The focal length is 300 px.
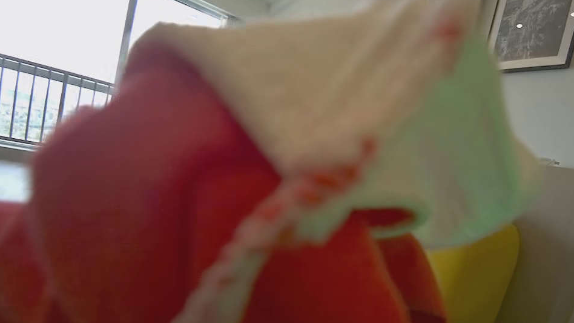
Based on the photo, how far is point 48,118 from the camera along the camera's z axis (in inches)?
113.93

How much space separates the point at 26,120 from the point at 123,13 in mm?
1309

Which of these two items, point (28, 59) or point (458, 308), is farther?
point (28, 59)

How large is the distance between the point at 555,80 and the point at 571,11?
29.3 centimetres

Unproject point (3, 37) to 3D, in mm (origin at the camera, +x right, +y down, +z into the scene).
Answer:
(-2366, -1033, 2657)

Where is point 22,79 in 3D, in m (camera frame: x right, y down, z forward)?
(-2.290, -0.712, 2.761)

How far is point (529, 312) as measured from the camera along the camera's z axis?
0.85 meters

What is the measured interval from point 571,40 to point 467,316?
1.21 m

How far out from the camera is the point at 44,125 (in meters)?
2.88

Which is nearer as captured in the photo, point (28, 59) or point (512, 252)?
point (512, 252)

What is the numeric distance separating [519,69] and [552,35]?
0.18 meters

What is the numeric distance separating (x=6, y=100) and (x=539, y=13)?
384.0 cm

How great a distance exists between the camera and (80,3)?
2.88 m

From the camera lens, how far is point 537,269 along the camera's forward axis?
0.86 m

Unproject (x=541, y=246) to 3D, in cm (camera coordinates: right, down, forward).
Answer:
(81.0, 27.0, 87.0)

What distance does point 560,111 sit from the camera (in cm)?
114.5

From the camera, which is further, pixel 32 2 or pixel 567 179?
pixel 32 2

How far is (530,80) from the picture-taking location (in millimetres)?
1280

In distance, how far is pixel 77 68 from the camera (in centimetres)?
294.5

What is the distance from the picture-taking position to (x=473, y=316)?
0.80 m

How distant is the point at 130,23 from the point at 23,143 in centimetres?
147.2
